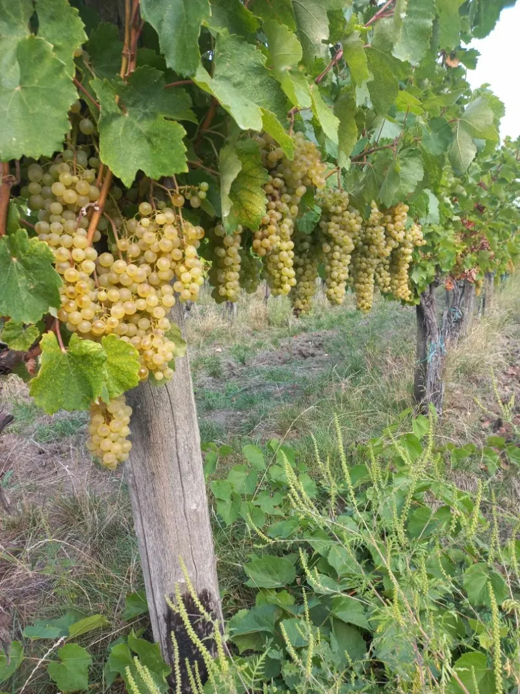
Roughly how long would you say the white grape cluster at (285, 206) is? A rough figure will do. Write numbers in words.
two hundred eight millimetres
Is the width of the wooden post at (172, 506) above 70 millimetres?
yep
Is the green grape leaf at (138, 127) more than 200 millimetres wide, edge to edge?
nope
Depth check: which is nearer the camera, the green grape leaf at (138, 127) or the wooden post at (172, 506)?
the green grape leaf
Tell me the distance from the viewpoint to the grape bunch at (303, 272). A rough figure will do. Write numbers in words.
one thousand one hundred twenty-four millimetres
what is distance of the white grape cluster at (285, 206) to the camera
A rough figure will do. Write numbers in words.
eight hundred twenty-nine millimetres
